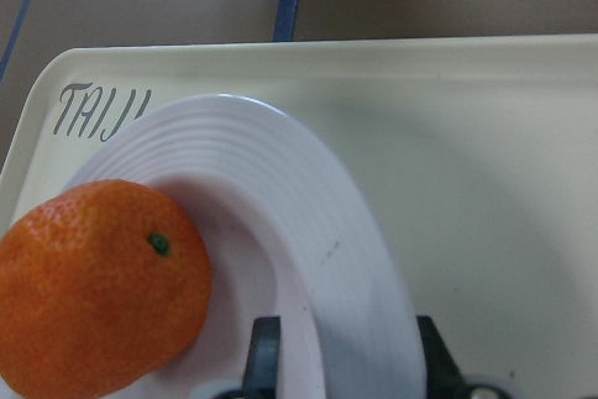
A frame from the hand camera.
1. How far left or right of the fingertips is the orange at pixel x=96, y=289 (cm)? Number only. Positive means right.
-7.3
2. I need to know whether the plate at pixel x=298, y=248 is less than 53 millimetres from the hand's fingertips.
yes
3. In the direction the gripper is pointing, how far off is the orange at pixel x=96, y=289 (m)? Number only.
0.013
